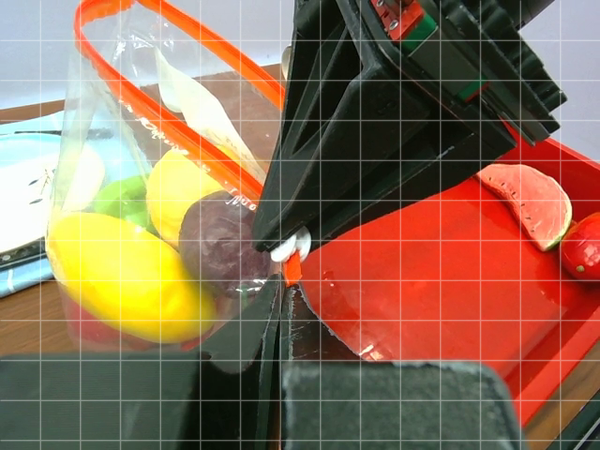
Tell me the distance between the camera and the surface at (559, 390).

I'd estimate 31.6 cm.

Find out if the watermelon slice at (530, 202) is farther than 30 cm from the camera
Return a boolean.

true

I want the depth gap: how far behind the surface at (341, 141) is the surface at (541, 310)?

About 27.1 cm.

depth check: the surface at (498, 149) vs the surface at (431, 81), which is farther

The farther one is the surface at (498, 149).

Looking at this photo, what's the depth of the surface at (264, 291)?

Approximately 13.0 cm.

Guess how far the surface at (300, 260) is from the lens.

I'd say 13.6 cm.

